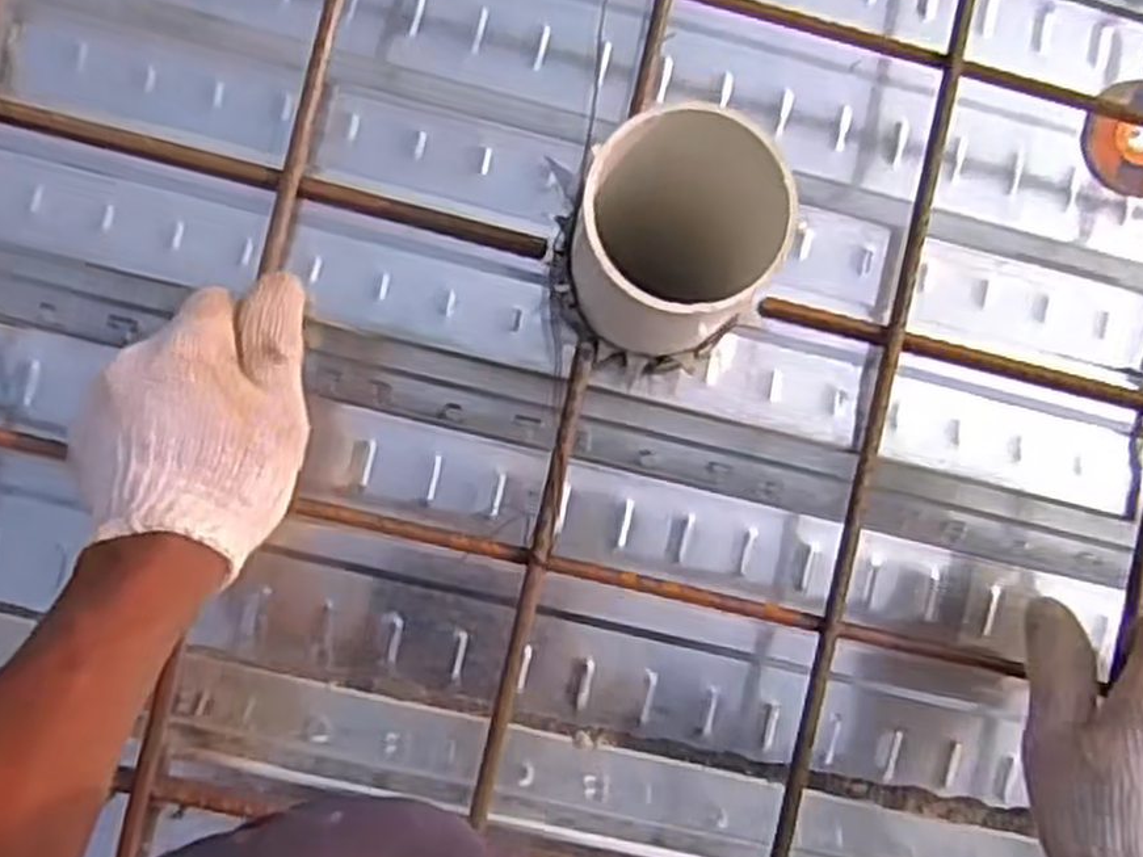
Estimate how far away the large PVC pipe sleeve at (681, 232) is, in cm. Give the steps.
Edge pixels: (678, 103), (678, 360)
Physical size: about 11.6 cm
Apparent size = 360 - 103 = 257 px
Focal length: about 1050 px
Depth = focal length * physical size / apparent size = 1050 * 11.6 / 257 = 47.4 cm
